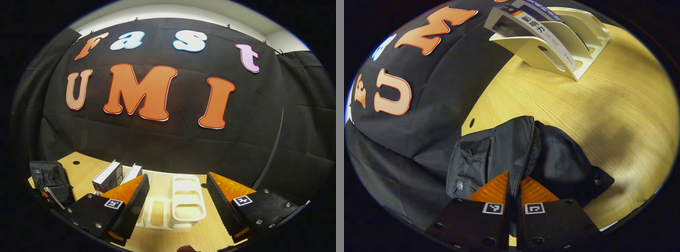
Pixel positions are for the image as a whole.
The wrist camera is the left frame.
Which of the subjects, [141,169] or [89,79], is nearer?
[141,169]

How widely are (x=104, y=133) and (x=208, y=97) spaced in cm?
61.2

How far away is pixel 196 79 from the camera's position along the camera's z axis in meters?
0.50

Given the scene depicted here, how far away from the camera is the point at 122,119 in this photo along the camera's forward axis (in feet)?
1.85

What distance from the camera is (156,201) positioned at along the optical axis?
14.89 inches

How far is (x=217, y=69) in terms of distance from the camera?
48.2cm

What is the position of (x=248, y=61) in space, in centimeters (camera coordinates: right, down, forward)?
(50.3, -47.4, 45.8)

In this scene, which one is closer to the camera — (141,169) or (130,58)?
(141,169)

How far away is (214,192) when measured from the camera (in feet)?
0.33

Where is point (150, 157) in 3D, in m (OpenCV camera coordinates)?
(-0.106, 0.204, 0.627)

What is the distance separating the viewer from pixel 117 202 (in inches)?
2.49

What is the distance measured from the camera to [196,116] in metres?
0.55

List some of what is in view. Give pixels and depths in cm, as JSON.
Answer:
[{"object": "white shelf", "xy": [190, 206], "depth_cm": 23.6}]

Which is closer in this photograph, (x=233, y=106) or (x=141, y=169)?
(x=141, y=169)

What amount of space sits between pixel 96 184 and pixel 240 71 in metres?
0.84

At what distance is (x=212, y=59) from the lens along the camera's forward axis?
472 millimetres

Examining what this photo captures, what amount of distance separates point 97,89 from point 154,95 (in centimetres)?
34.5

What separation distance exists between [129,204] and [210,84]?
57.8 centimetres
